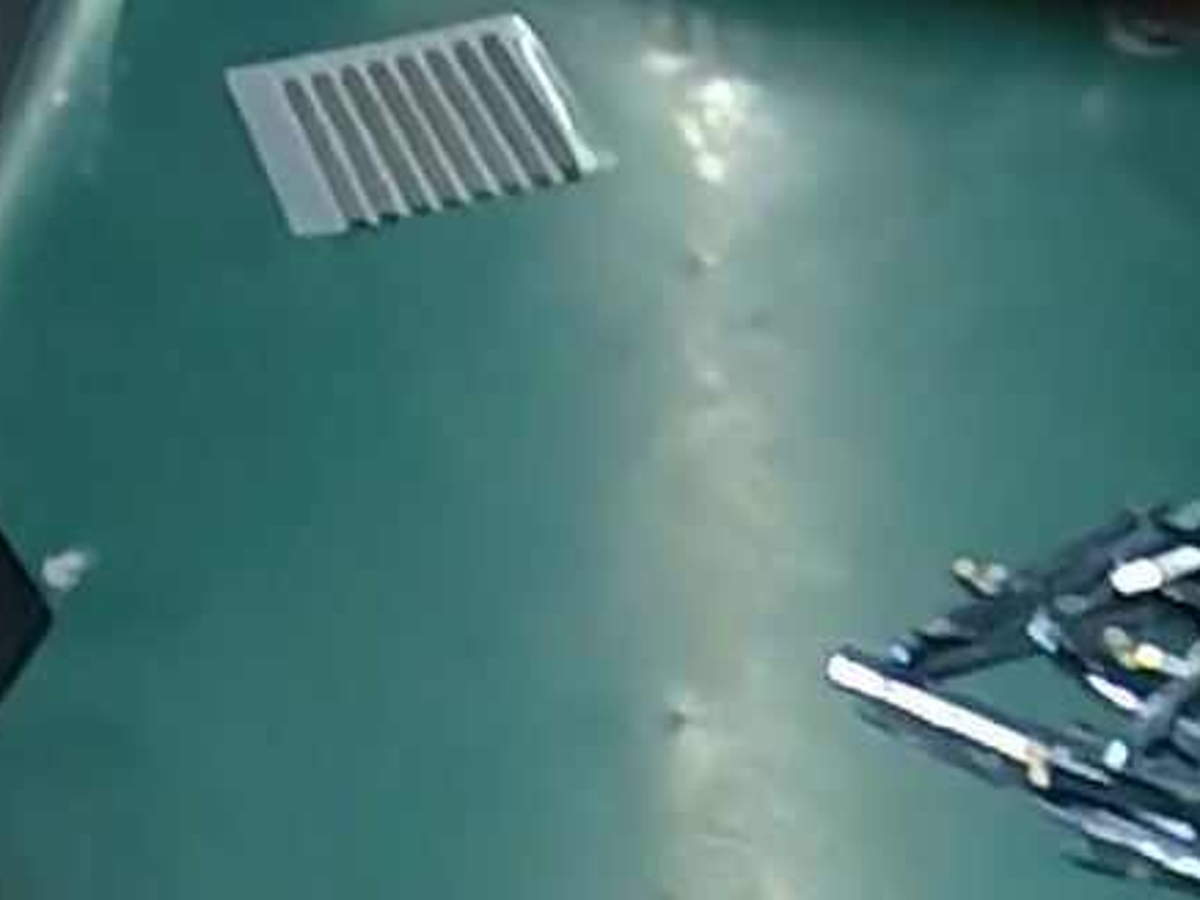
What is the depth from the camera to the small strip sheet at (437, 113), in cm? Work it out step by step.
Opposite edges: (257, 157), (565, 88)
True size across the line of sight ~ 6.9 cm
Apparent size = sqrt((565 - 257)**2 + (157 - 88)**2) = 316 px
Focal length ~ 2080 px
Distance from the camera = focal length * true size / apparent size = 2080 * 6.9 / 316 = 45.4 cm
